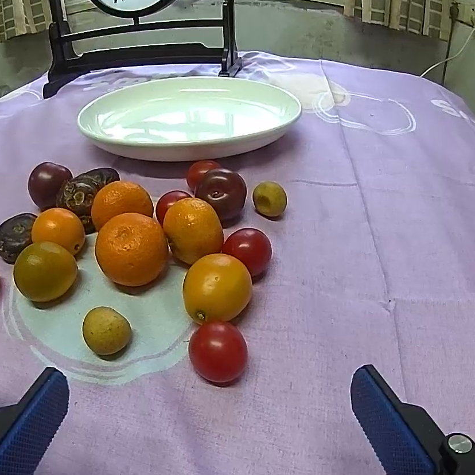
If the gripper were lined up over the orange fruit at (130, 248) but meant to reach the cherry tomato at (216, 346), which way should it shift in the image, left or right?
Right.
If the arms must not cross, with one working from the image's left and the other from its right, which object goes to the right arm, the cherry tomato at (216, 346) or the orange fruit at (130, 248)?
The cherry tomato.
